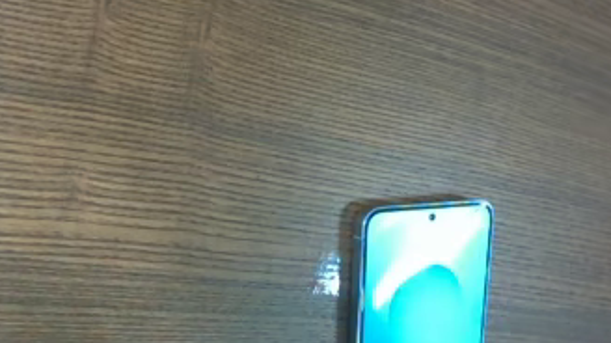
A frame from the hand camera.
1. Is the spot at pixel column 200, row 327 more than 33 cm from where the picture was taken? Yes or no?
no
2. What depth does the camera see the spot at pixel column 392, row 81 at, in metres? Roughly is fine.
~0.26 m
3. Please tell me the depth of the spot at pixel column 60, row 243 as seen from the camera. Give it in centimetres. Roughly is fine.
~19 cm
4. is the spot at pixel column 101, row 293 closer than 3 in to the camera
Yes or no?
no
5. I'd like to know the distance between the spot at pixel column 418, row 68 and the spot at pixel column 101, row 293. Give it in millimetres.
~159 mm
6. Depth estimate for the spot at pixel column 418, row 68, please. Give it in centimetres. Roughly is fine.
~27 cm
